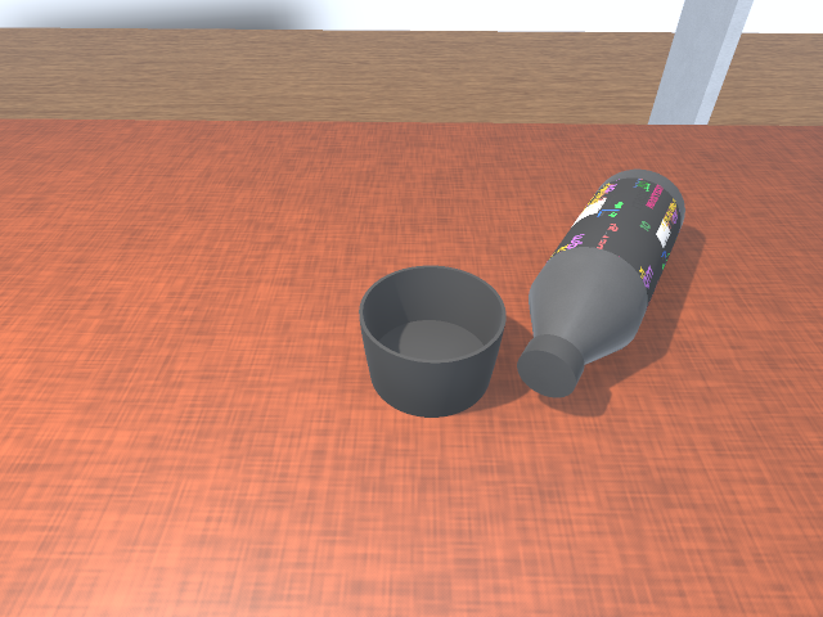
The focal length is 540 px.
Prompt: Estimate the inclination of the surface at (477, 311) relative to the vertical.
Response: 4 degrees

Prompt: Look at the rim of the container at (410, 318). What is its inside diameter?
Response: 0.072 m

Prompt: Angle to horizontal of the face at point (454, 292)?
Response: 86 degrees

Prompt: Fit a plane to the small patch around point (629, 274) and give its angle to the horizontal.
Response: 34 degrees

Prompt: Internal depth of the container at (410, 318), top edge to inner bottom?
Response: 0.038 m

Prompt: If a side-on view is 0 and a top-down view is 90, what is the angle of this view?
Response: 41 degrees

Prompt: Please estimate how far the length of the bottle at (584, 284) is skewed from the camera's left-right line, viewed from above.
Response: 59 degrees

